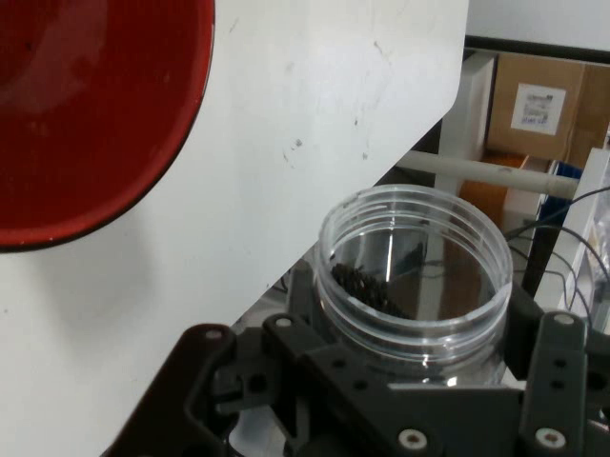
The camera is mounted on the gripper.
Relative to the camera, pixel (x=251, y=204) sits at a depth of 0.411 m.
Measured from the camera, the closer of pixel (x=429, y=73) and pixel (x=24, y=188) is pixel (x=24, y=188).
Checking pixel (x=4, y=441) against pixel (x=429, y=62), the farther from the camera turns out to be pixel (x=429, y=62).
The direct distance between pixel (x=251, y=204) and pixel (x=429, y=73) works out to 0.349 m.
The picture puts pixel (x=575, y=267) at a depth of 0.884 m.
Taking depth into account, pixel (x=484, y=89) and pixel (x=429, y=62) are 0.679 m apart.
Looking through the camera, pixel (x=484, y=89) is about 1.272 m away.
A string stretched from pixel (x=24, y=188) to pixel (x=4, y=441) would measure 0.143 m.
